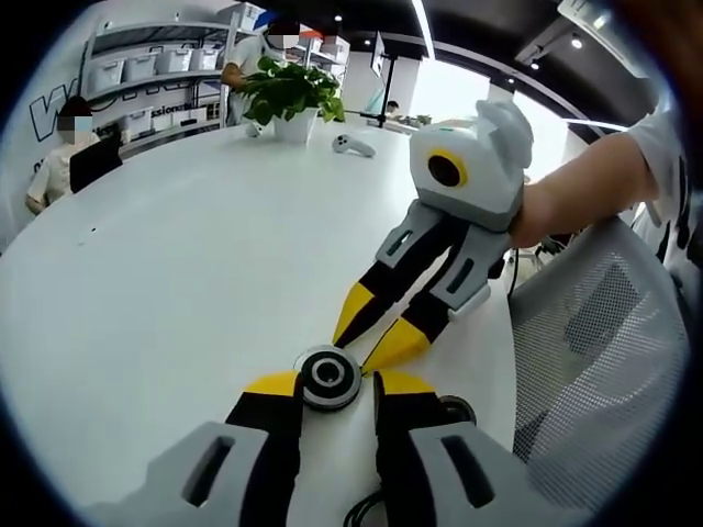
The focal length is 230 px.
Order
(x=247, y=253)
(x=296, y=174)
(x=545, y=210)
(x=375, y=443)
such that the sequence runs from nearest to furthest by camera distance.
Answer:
(x=375, y=443) → (x=545, y=210) → (x=247, y=253) → (x=296, y=174)

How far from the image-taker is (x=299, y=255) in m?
0.236

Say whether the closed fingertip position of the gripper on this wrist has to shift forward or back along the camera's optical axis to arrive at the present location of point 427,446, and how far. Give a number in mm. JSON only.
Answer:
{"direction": "back", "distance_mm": 68}

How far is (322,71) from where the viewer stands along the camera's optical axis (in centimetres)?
56.6

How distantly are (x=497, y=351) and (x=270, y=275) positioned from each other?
22.6cm

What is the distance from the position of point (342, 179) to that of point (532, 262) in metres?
2.437

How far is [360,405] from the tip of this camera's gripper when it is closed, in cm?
3.5

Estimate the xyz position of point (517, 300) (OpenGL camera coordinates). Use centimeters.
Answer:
(21.4, -4.2, -23.6)

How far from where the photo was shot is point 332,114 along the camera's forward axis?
0.620 meters

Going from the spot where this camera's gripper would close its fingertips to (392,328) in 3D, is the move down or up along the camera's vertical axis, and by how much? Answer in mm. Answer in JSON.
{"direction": "up", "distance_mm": 21}

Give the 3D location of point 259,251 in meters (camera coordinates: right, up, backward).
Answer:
(-0.092, 0.016, -0.229)

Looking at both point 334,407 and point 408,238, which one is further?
point 408,238

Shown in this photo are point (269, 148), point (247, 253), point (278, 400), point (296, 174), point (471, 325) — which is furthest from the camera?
point (269, 148)

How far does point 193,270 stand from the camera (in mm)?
191

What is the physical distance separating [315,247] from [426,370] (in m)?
0.166

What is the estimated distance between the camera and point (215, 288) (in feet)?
0.597

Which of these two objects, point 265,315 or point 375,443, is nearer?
point 375,443

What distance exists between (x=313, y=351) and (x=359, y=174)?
17.00 inches

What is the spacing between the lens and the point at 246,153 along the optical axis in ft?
1.714

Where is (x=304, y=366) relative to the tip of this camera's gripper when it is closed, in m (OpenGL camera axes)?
(-0.029, 0.000, -0.011)

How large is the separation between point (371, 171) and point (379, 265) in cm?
40.9

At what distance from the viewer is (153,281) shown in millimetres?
168

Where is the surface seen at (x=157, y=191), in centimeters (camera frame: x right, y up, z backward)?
(-35.8, 14.2, -30.8)

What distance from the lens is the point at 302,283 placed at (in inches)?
8.12

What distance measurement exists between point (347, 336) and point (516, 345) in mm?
201

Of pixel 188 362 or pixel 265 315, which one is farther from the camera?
pixel 265 315

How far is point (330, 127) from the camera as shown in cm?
107.4
